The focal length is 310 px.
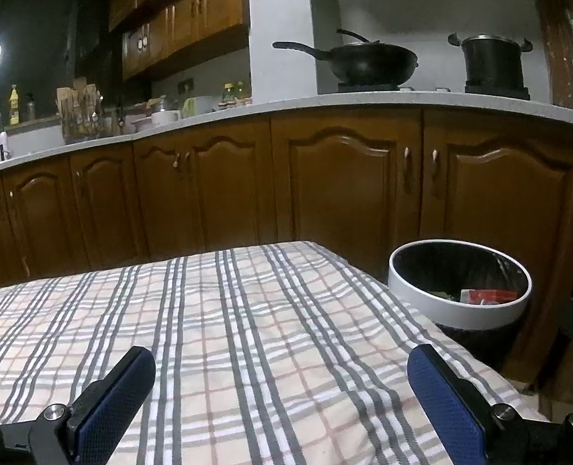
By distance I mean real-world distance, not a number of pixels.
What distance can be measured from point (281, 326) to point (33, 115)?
2016 mm

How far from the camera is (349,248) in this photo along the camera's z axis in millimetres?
867

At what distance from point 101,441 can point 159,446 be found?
13.8cm

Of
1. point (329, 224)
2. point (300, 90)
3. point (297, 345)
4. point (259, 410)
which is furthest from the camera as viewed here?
point (300, 90)

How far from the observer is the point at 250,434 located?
175 millimetres

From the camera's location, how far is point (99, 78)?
1.695m

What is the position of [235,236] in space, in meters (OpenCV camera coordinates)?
(-0.188, 0.015, 1.132)

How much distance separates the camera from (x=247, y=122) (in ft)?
3.131

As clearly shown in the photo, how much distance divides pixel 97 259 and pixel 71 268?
14.9 cm

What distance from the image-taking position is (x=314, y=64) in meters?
1.075

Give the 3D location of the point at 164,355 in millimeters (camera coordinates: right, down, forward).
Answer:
(-116, 115, 258)

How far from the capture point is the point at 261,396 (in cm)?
21.2

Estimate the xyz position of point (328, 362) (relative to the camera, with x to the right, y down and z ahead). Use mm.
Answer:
(36, 109, 243)

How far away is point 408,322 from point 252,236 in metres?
0.842

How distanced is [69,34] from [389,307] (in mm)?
2501

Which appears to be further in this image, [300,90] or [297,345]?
[300,90]

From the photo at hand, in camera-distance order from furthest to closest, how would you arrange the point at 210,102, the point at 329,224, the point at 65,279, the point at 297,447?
the point at 210,102 > the point at 329,224 > the point at 65,279 > the point at 297,447

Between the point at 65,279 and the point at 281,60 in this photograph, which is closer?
the point at 65,279

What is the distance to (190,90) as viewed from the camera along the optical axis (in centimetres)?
184.4

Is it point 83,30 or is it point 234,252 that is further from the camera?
point 83,30

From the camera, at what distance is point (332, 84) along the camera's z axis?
1151 millimetres

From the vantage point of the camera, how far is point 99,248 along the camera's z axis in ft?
4.365

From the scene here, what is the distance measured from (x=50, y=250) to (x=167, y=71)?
4.575ft
